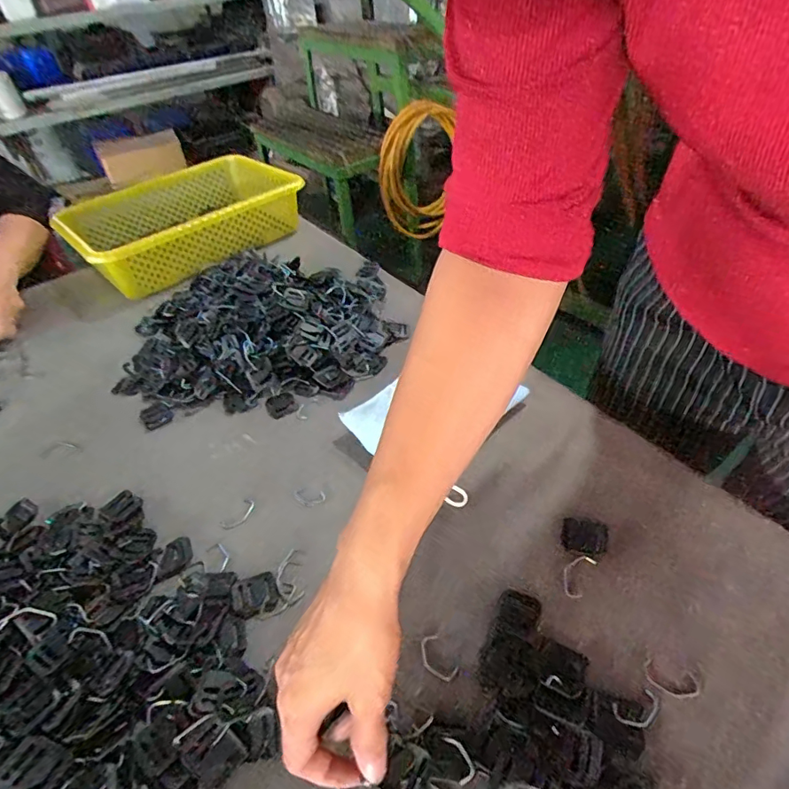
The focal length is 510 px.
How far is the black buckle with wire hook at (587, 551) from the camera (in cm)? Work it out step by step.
Edges: (582, 517), (578, 599)
True size ≈ 6.6 cm
Size in pixels = √((582 - 578)² + (599 - 517)²) = 82 px
Depth = focal length × true size / size in pixels = 510 × 6.6 / 82 = 41.0 cm
